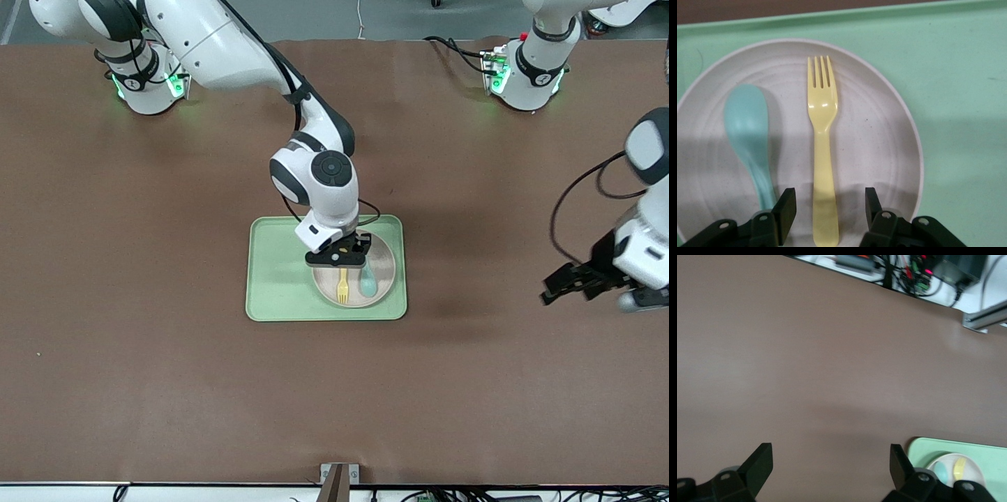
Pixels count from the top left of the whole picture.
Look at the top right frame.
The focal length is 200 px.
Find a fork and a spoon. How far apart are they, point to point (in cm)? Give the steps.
Fork: at (823, 148), depth ≈ 16.7 cm
Spoon: at (749, 139), depth ≈ 15.9 cm
Difference in the image plane ≈ 5.9 cm
Depth difference = 16.7 − 15.9 = 0.8 cm
Total distance = √(difference in the image plane² + depth difference²) = √(5.9² + 0.8²) = 6.0 cm
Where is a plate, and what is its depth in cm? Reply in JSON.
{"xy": [883, 148], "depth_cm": 17.3}
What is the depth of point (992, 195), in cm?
17.1
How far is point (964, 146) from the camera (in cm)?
17.1
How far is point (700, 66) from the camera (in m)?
0.178
